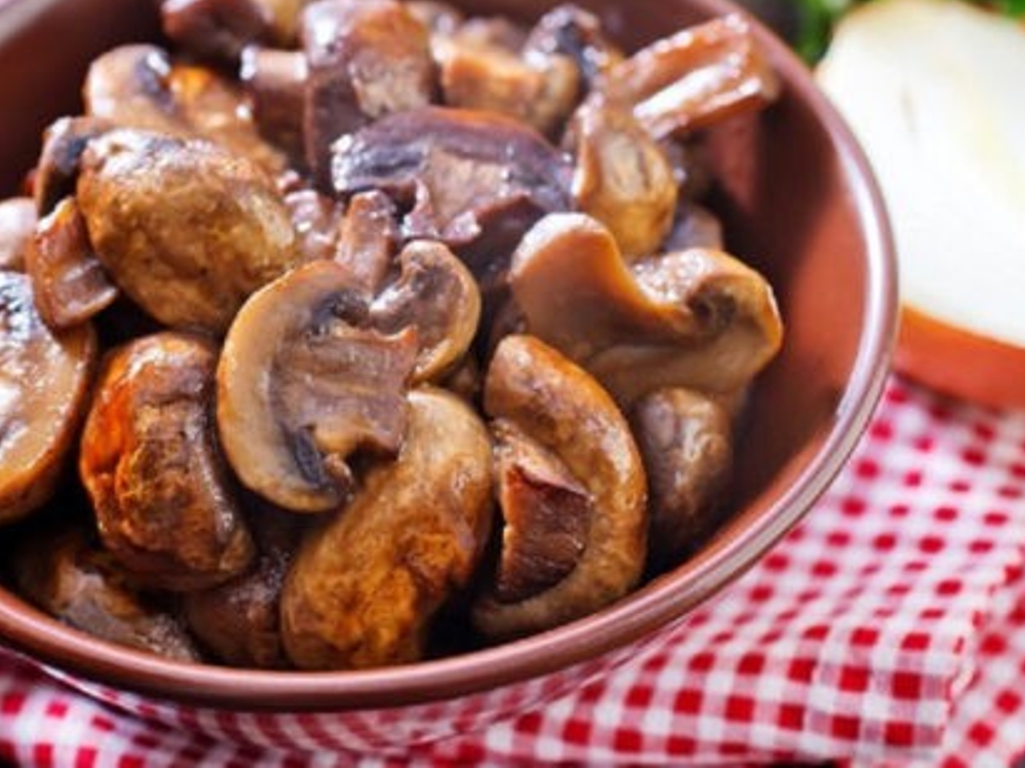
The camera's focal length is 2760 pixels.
The onion slice located at (1008, 193) lies at a distance from the mushroom cap located at (589, 465) of about thirteen centimetres.
The Euclidean distance from pixel (160, 589) to the pile of mushrooms located at (345, 322) measures four centimetres.
Relative to the camera, the pile of mushrooms sits at a depth of thirty-seven centimetres.
The mushroom cap located at (589, 465) lies at roughly thirty-six centimetres from the camera.
Of the onion slice located at (1008, 193) and pixel (160, 589), the more remote from the camera is the onion slice located at (1008, 193).
Relative to the camera, pixel (901, 567) sits at a depth of forty-two centimetres.
By my estimate, pixel (672, 507) is thirty-seven centimetres from the camera.
Pixel (360, 427) is at a depth of thirty-six centimetres.
